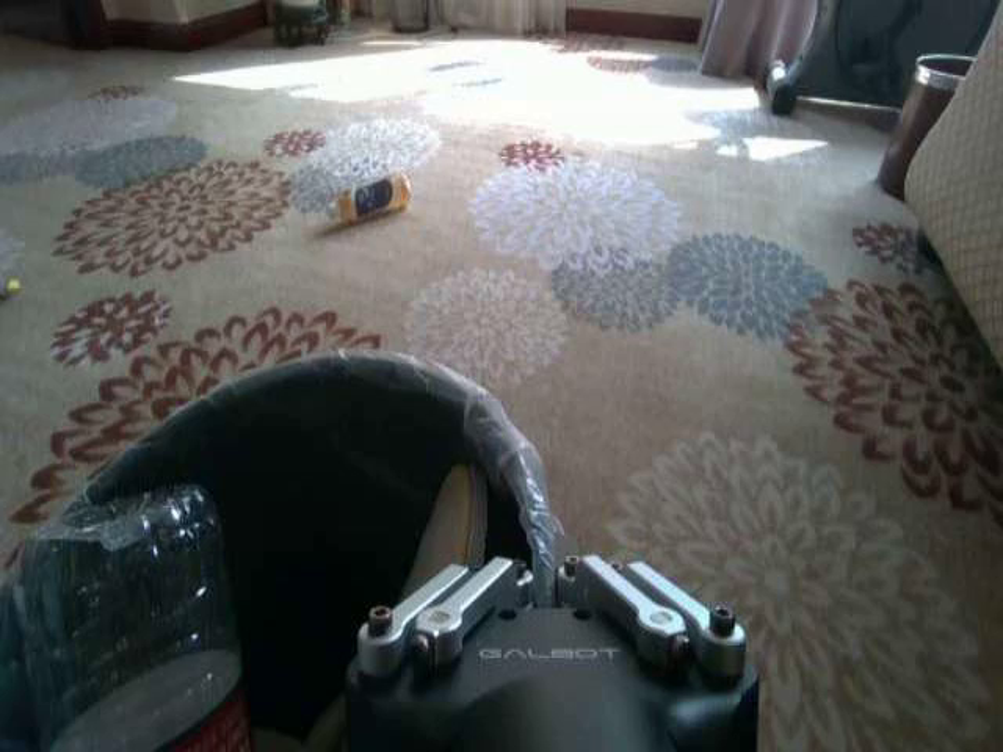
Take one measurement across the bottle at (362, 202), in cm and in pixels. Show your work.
True span ~ 20.4 cm
Endpoints: (333, 211), (409, 188)
Span in the image = sqrt((409 - 333)**2 + (211 - 188)**2) = 79 px
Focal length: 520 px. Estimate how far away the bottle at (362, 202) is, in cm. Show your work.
Depth = focal length * true span / span in the image = 520 * 20.4 / 79 = 134.3 cm
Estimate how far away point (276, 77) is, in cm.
226.5
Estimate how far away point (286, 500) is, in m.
0.244
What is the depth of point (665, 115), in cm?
194.0
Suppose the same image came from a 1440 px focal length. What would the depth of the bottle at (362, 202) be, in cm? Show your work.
Depth = focal length * true span / span in the image = 1440 * 20.4 / 79 = 371.8 cm
